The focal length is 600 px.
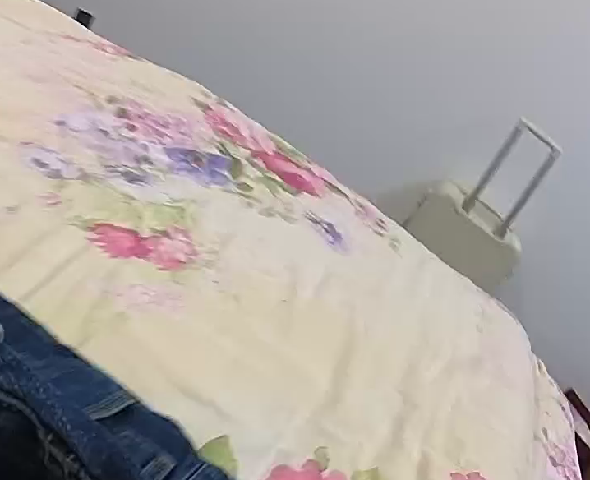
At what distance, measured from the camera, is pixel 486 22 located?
1.896 meters

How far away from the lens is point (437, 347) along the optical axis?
29.94 inches

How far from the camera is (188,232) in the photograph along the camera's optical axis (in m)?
0.660

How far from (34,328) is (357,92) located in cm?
181.4

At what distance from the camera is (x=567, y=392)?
2095mm

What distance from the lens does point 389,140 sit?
2.090 meters

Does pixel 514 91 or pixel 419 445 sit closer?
pixel 419 445

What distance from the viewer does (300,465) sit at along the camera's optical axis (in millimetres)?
459

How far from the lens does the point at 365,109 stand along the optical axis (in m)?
2.089

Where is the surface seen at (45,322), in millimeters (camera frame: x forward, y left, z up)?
(434, 187, -59)

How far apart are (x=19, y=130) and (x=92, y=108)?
164mm

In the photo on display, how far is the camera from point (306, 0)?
2.045 metres

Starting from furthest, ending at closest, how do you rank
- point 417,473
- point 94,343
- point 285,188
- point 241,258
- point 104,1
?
1. point 104,1
2. point 285,188
3. point 241,258
4. point 417,473
5. point 94,343

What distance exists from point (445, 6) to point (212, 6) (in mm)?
820

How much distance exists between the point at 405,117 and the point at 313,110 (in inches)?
12.61

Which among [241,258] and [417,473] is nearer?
[417,473]

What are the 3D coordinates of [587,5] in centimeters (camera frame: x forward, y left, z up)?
(178.5, -99.7, 80.9)

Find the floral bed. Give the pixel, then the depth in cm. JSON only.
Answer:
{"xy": [247, 271], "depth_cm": 65.6}
